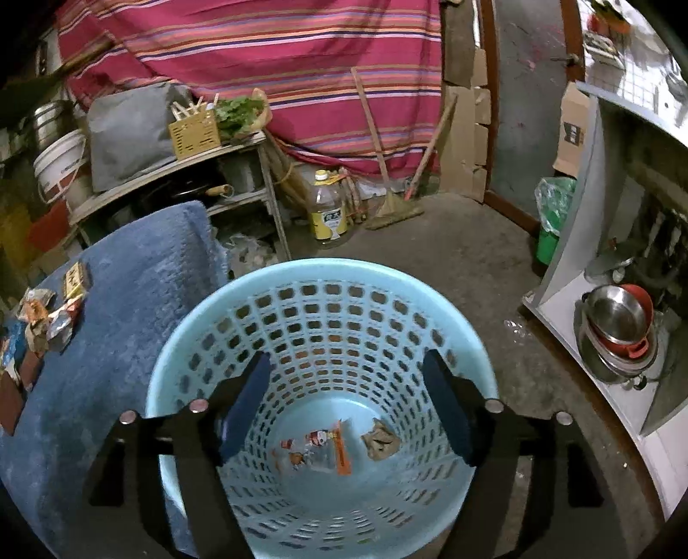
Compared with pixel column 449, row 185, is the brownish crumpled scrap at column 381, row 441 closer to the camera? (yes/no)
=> yes
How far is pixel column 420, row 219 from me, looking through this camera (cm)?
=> 129.9cm or so.
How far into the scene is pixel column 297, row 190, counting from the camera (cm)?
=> 109.1cm from the camera.
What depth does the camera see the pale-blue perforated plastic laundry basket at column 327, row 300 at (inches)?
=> Estimated at 10.7in.
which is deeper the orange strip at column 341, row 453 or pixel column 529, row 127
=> My answer is pixel column 529, row 127.
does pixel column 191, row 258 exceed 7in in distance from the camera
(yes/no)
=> yes
